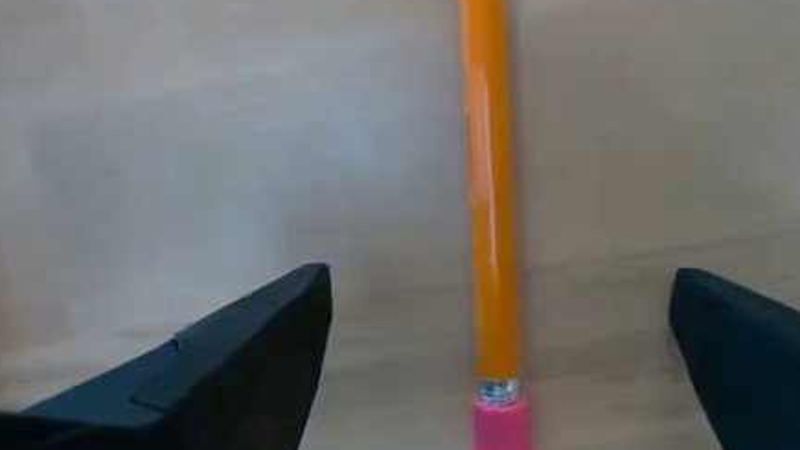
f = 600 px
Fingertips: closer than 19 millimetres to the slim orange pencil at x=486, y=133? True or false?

false

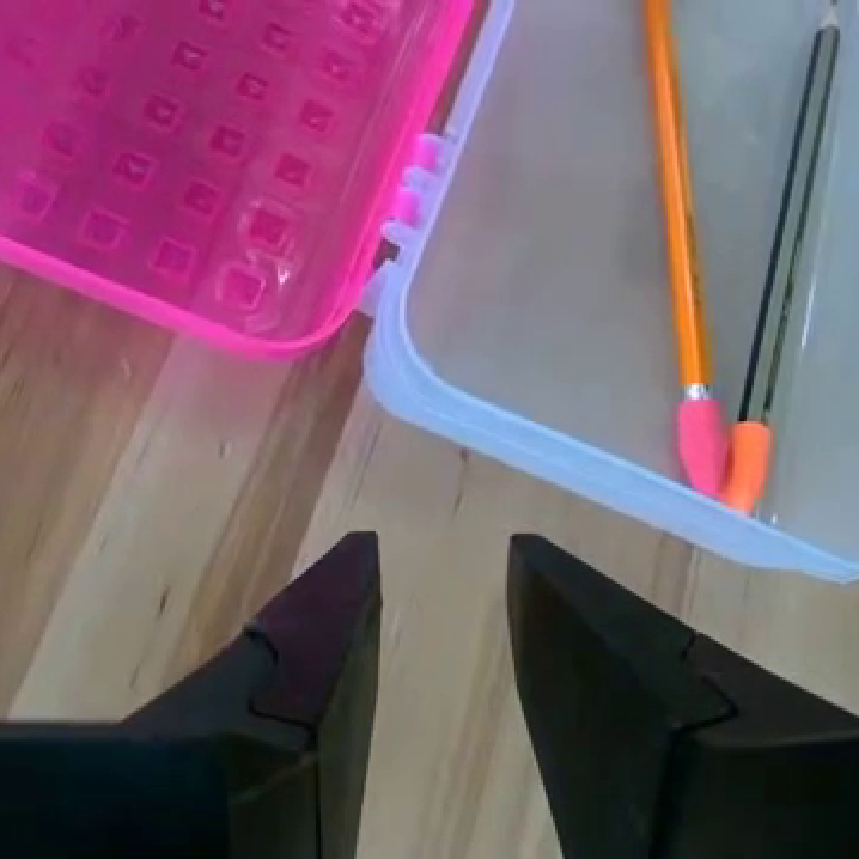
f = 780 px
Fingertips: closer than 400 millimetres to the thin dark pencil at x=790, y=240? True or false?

true

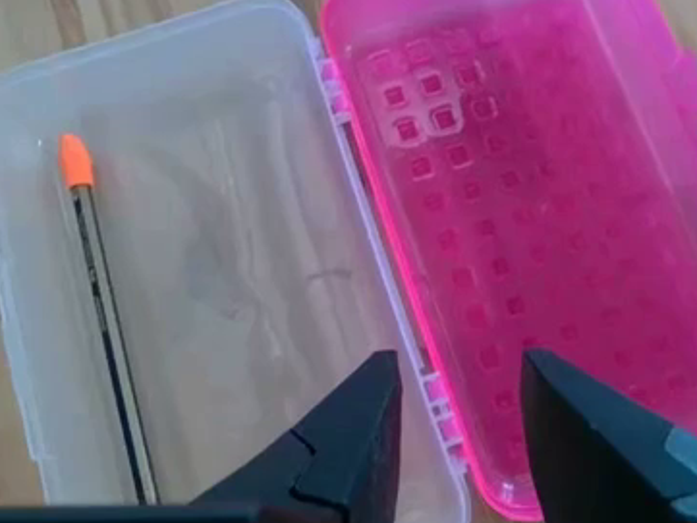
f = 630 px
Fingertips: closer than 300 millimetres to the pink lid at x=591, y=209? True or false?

true

